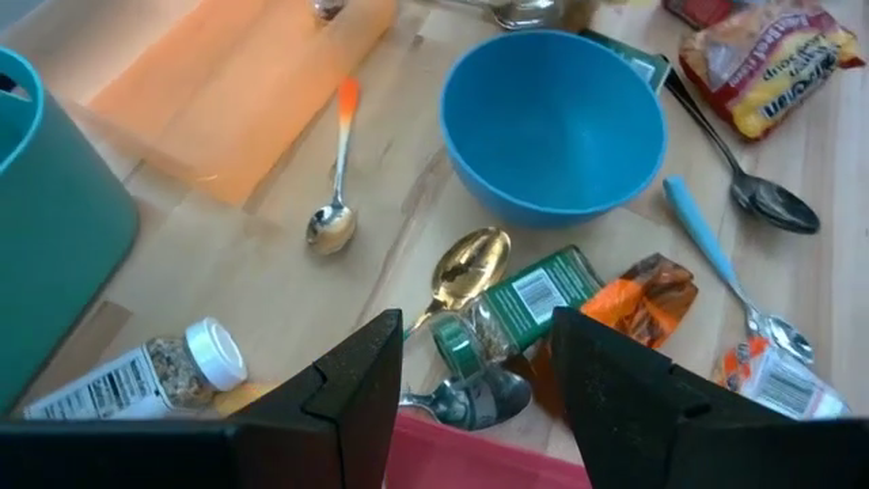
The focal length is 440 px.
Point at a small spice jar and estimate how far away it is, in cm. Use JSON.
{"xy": [164, 379], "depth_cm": 23.9}
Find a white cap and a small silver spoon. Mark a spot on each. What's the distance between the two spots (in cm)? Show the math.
White cap: pixel (212, 347), depth ≈ 24.8 cm
Small silver spoon: pixel (471, 406), depth ≈ 26.7 cm
Gap across the image ≈ 15.4 cm
Depth gap = 26.7 - 24.8 = 1.9 cm
Straight-line distance = √(gap across the image² + depth gap²) = √(15.4² + 1.9²) = 15.5 cm
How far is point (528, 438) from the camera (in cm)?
27.5
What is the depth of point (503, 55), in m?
0.32
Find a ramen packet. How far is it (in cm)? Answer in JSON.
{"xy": [758, 60], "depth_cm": 34.7}
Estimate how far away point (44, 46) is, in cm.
33.1
